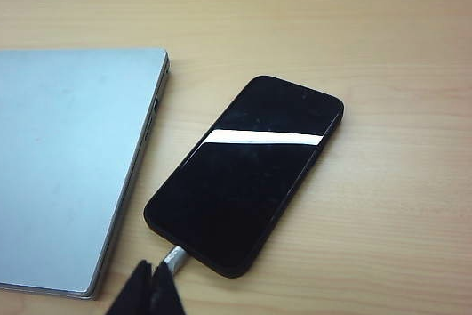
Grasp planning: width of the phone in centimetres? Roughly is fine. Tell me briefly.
Something like 8 cm.

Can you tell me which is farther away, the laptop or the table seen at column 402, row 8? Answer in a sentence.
That would be the table.

